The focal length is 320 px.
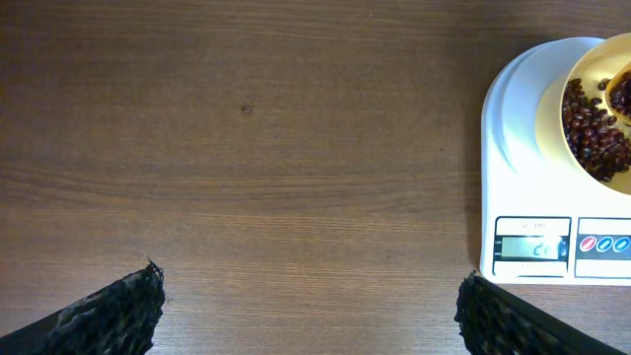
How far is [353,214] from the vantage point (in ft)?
1.02

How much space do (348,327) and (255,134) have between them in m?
0.21

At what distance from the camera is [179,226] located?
0.31 m

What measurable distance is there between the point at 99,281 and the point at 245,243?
0.15 m

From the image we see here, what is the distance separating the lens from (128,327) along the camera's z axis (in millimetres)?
82

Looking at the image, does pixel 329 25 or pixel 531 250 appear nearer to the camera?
pixel 531 250

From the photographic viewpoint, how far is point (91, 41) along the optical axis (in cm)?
32.3

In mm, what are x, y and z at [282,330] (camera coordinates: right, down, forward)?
(-32, 145, 304)

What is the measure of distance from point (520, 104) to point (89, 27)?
0.42m

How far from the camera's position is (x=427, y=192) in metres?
0.31

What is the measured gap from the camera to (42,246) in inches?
12.24

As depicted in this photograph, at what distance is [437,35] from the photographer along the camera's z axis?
31.9cm

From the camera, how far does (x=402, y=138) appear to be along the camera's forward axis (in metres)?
0.31

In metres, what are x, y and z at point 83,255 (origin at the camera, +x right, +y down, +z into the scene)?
(-0.228, 0.076, 0.310)

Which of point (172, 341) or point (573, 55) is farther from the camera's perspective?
point (172, 341)

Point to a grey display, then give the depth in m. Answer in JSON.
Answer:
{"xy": [533, 246], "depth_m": 0.287}

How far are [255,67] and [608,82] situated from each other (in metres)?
0.30

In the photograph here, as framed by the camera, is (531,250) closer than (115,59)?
Yes
